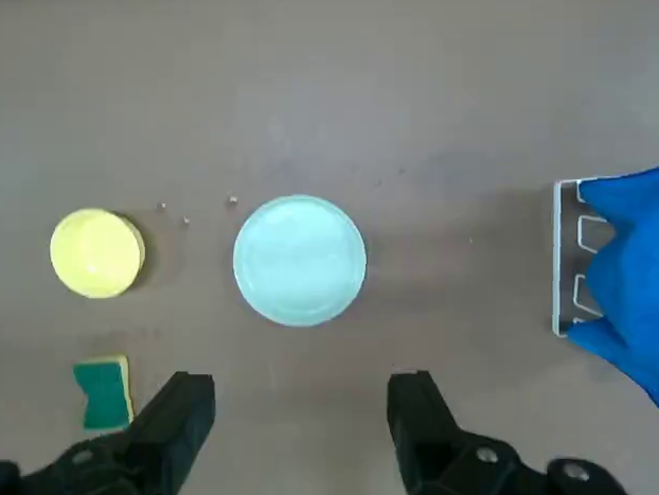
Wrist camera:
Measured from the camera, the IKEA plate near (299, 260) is 58.5 cm away.
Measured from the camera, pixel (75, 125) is 56.0 cm away.
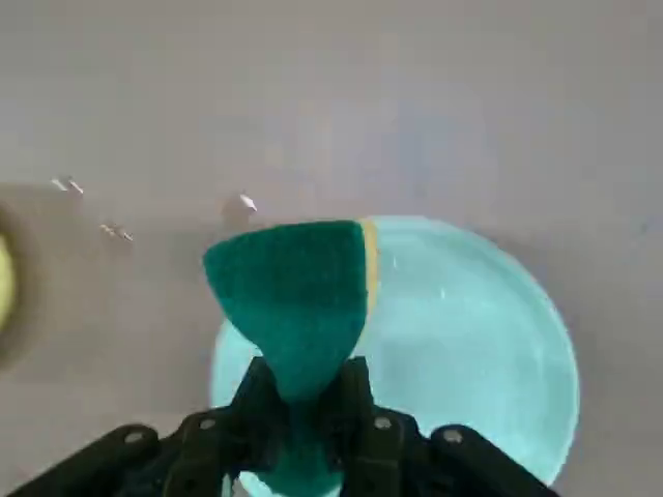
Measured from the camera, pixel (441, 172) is 20.8 cm away.
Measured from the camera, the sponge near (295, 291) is 11.7 cm away.
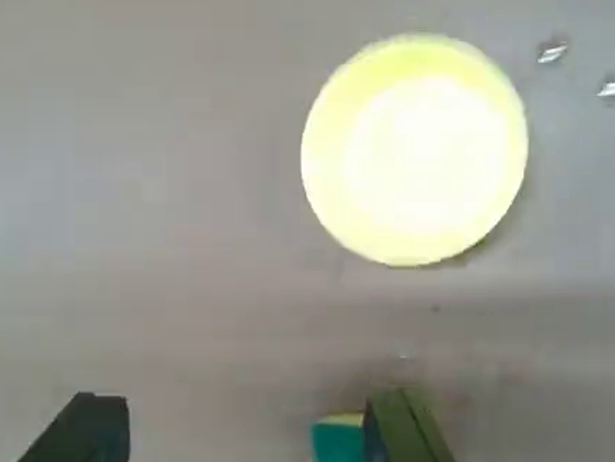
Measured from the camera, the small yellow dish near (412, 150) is 33.5 cm away.
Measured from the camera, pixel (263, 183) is 37.7 cm away.
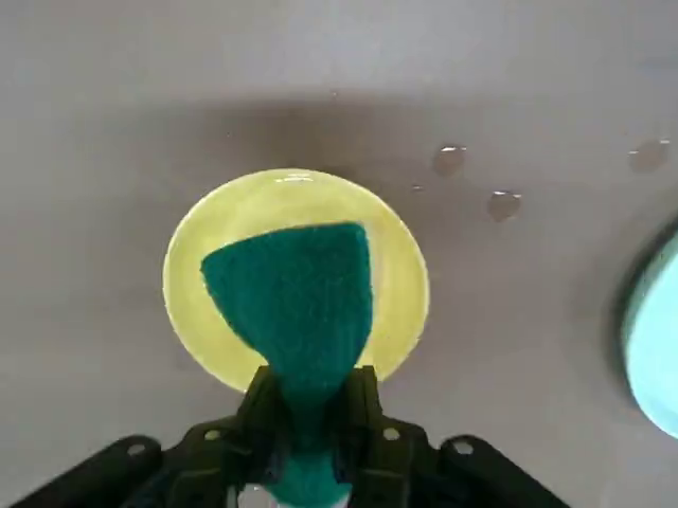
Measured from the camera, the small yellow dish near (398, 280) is 18.8 cm away.
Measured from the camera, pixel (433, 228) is 22.3 cm away.
